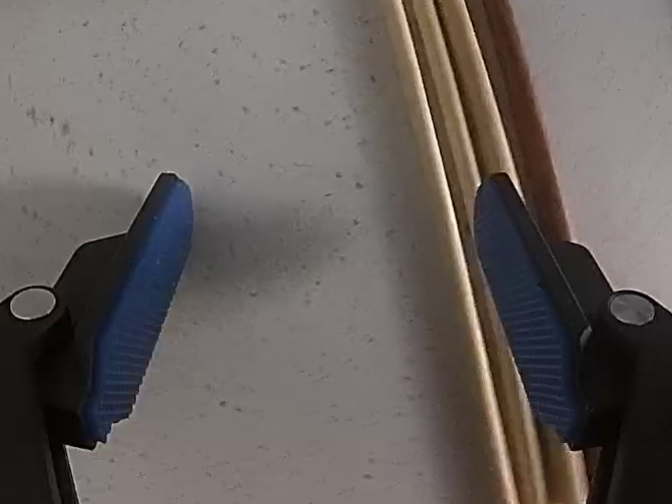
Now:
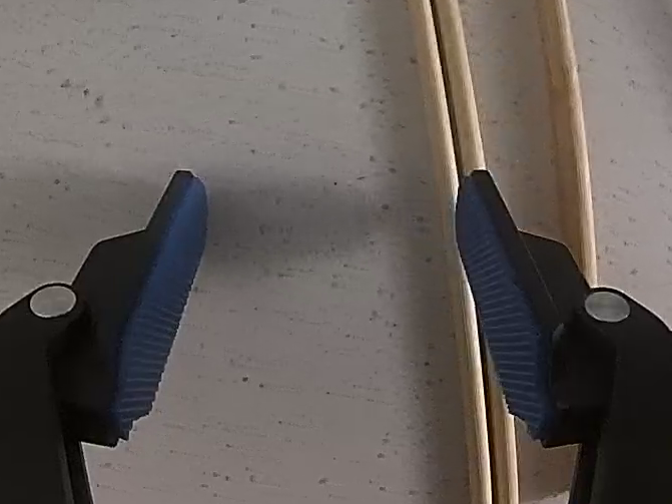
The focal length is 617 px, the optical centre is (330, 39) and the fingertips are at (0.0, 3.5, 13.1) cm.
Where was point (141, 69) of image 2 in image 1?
[106, 96]
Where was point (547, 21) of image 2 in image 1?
[502, 38]
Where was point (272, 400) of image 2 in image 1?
[254, 425]
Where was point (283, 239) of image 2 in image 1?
[254, 260]
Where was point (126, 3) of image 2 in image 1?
[89, 32]
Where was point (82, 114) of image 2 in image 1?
[49, 142]
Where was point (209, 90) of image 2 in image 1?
[175, 115]
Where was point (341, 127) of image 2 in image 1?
[307, 146]
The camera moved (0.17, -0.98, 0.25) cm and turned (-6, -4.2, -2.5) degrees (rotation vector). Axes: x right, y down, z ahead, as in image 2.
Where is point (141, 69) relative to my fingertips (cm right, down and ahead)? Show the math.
In image 1: (106, 96)
Lens distortion: small
Without the rotation = (106, 96) rotated by (6, 4.2, 2.5) degrees = (156, 22)
Parallax in y = 22 - 69 = -47 px
Pixels from centre = 22 - 39 = -17 px
Depth = (focal length * move down - pixels from centre * move ahead) / parallax = (617 * (-0.98) - (-17) * 0.25) / (-47) = (-604.66 - (-4.25)) / (-47) = -600.41 / (-47) = 12.8 cm
Right of the camera ~ -4.1 cm
Down from the camera ~ 0.6 cm
From the fingertips = (right, down, depth) - fingertips = (-4.1, 0.6, 12.8) - (0.0, 3.5, 13.1) = (-4.1, -2.9, -0.3) cm
Between the fingers? no
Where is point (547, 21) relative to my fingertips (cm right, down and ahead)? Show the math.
In image 1: (502, 38)
Lens distortion: small
Without the rotation = (502, 38) rotated by (6, 4.2, 2.5) degrees = (554, -19)
Parallax in y = -19 - 21 = -40 px
Pixels from centre = -19 - 39 = -58 px
Depth = (focal length * move down - pixels from centre * move ahead) / parallax = (617 * (-0.98) - (-58) * 0.25) / (-40) = (-604.66 - (-14.5)) / (-40) = -590.16 / (-40) = 14.8 cm
Right of the camera ~ 5.4 cm
Down from the camera ~ -0.5 cm
From the fingertips = (right, down, depth) - fingertips = (5.4, -0.5, 14.8) - (0.0, 3.5, 13.1) = (5.4, -4.0, 1.7) cm
Between the fingers? no
